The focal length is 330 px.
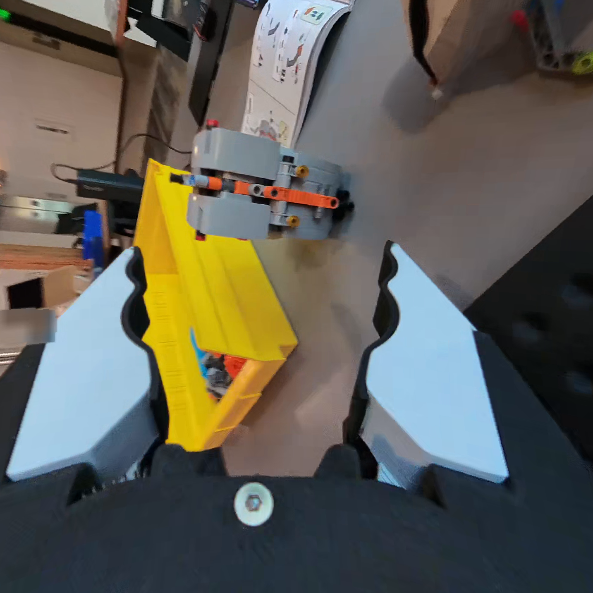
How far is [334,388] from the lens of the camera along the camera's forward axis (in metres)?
0.279

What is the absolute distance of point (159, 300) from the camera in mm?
500

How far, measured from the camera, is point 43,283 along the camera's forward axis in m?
2.127

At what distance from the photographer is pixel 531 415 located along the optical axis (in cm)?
7.3

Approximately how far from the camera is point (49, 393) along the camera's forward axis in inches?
2.68

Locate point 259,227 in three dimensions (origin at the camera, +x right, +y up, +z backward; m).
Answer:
(-0.025, 0.047, -0.214)

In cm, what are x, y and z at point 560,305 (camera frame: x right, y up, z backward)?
(10.1, -0.2, -14.1)

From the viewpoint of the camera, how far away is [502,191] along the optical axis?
17.4 cm

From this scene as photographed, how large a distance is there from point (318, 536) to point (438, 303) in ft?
0.232

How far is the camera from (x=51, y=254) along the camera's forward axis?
2.963m

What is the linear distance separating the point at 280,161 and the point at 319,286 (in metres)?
0.116

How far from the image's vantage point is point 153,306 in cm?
48.8

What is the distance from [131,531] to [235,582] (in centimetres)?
1.6

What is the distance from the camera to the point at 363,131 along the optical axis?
0.244 metres

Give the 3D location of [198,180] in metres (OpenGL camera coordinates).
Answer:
(-0.060, 0.071, -0.191)

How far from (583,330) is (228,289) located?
0.243 m

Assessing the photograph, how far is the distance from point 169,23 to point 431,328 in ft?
6.384
